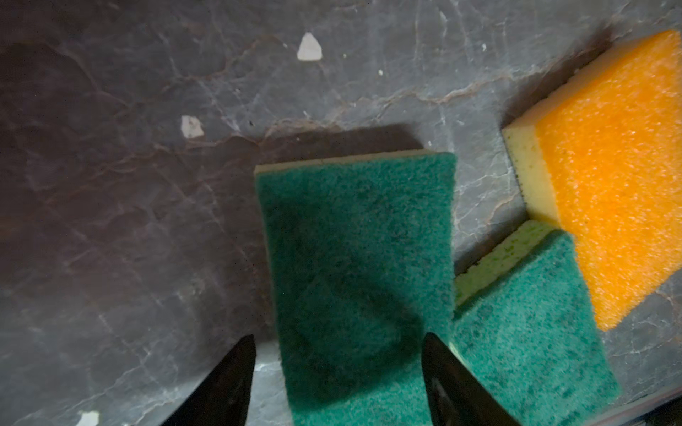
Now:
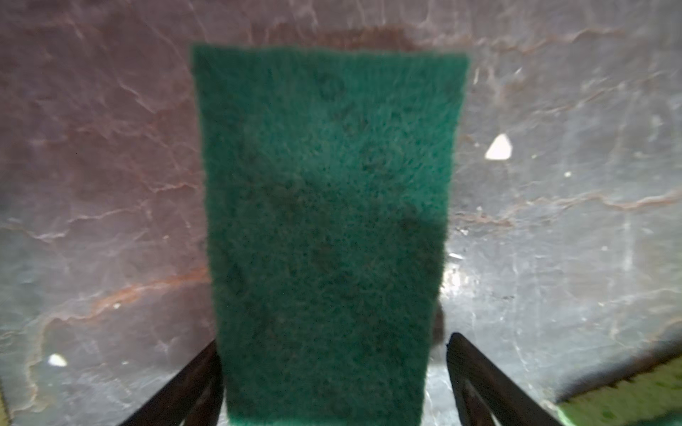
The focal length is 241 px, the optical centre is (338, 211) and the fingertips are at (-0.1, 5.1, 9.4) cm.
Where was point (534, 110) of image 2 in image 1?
[333, 7]
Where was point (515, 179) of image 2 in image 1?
[332, 80]
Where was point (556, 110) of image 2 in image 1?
[354, 7]
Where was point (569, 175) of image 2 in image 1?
[382, 73]
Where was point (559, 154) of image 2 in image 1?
[368, 52]
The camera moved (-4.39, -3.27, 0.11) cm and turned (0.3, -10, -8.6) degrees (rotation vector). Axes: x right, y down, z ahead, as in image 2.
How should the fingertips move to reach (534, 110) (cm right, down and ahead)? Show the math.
Same point in image 1: (333, 7)
Lens distortion: small
Corrected for the turn = (333, 7) rotated by (-0.3, 10, 8.6) degrees = (406, 9)
Shift in x = 406 − 534 = -128 px
Pixels from centre = 406 − 338 = 68 px
Depth = (focal length × move right − pixels from centre × move ahead) ÷ shift = (241 × (-4.39) − 68 × 0.11) ÷ (-128) = (-1057.99 − 7.48) ÷ (-128) = -1065.47 ÷ (-128) = 8.3 cm
Right of the camera ≈ 6.8 cm
Down from the camera ≈ -3.3 cm
Offset = (right, down, depth) − fingertips = (6.8, -3.3, 8.3) − (-0.1, 5.1, 9.4) = (6.9, -8.4, -1.1) cm
Between the fingers? no
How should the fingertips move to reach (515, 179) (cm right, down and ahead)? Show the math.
Same point in image 1: (332, 80)
Lens distortion: small
Corrected for the turn = (332, 80) rotated by (-0.3, 10, 8.6) degrees = (394, 83)
Shift in x = 394 − 515 = -121 px
Pixels from centre = 394 − 338 = 56 px
Depth = (focal length × move right − pixels from centre × move ahead) ÷ shift = (241 × (-4.39) − 56 × 0.11) ÷ (-121) = (-1057.99 − 6.16) ÷ (-121) = -1064.15 ÷ (-121) = 8.8 cm
Right of the camera = (x − centre x) × depth ÷ focal length = (515 − 338) × 8.8 ÷ 241 = 6.5 cm
Down from the camera = (y − centre y) × depth ÷ focal length = (179 − 211) × 8.8 ÷ 241 = -1.2 cm
Offset = (right, down, depth) − fingertips = (6.5, -1.2, 8.8) − (-0.1, 5.1, 9.4) = (6.6, -6.3, -0.6) cm
Between the fingers? no
